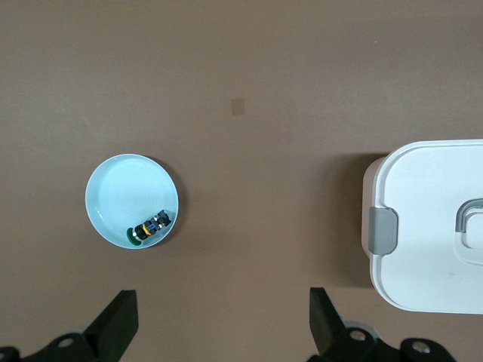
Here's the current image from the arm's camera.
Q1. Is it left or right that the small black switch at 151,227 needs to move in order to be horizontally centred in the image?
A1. Right.

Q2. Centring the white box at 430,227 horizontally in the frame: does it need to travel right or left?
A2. Left.

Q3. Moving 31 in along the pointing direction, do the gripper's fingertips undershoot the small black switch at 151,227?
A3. No.

